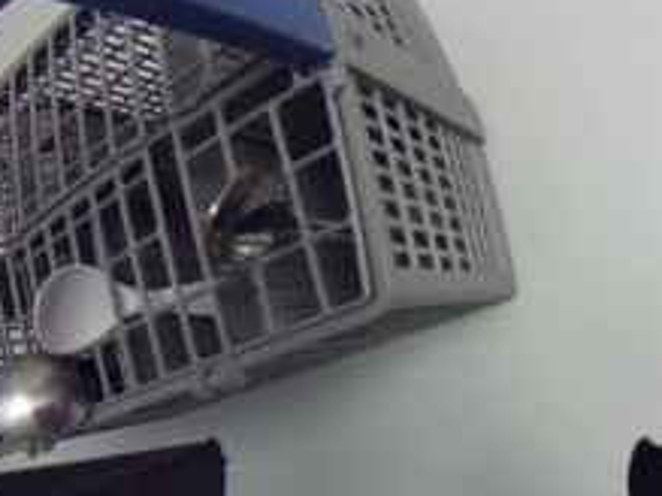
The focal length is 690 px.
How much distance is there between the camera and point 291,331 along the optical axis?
0.17 meters

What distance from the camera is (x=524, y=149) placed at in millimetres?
262

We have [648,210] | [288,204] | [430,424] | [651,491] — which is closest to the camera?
[651,491]

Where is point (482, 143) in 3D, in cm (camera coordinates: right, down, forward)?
(5.9, -4.1, 26.3)

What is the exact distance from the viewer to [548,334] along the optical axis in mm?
253

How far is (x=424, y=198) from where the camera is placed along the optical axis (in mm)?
200

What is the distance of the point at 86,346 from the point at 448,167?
0.13m

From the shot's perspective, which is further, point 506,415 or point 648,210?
point 506,415

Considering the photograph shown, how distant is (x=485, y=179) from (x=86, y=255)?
15.0 centimetres

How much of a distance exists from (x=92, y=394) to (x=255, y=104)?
0.11 m

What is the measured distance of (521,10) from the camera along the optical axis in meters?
0.27

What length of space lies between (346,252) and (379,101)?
4.8 centimetres

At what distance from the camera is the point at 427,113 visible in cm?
21.9

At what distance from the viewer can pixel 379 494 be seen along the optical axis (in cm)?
29.0

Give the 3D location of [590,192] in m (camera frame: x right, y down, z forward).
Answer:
(0.098, -0.022, 0.247)

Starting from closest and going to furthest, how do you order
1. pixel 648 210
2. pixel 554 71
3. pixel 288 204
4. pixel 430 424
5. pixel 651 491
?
1. pixel 651 491
2. pixel 288 204
3. pixel 648 210
4. pixel 554 71
5. pixel 430 424

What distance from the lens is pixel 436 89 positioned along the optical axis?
0.23 metres

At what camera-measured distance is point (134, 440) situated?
378 mm

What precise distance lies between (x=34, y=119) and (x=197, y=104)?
94 millimetres

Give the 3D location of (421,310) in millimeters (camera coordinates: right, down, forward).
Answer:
(26, 18, 196)

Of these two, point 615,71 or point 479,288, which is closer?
point 479,288

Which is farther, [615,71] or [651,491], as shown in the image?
[615,71]

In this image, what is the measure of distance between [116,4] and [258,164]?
0.07 m
